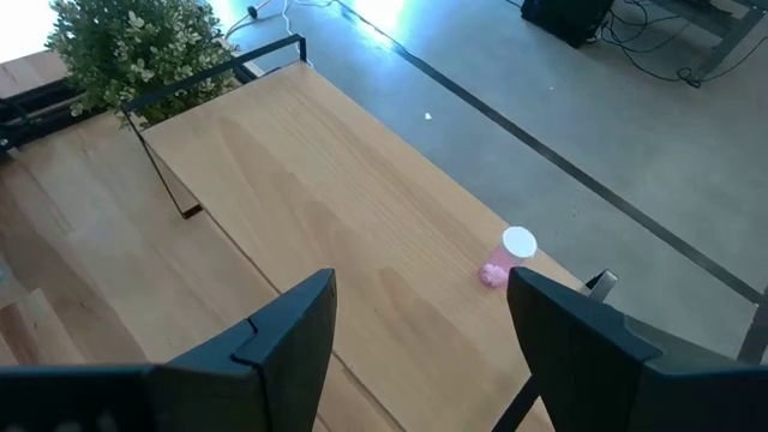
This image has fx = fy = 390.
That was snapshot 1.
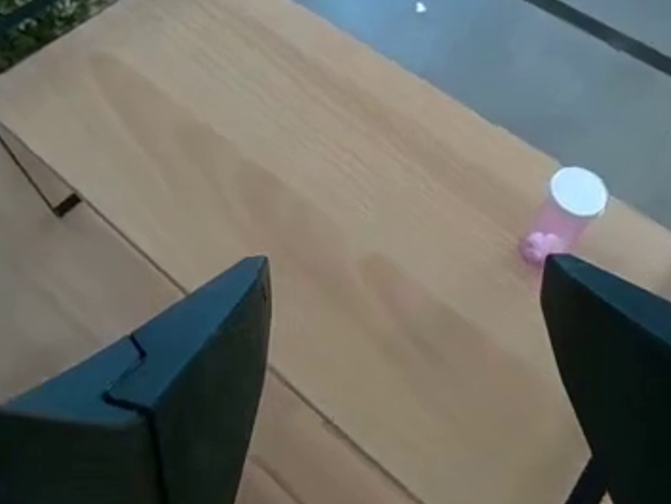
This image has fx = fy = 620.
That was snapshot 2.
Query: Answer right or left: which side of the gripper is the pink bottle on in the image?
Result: right
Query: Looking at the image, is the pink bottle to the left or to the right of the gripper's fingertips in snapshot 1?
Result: right
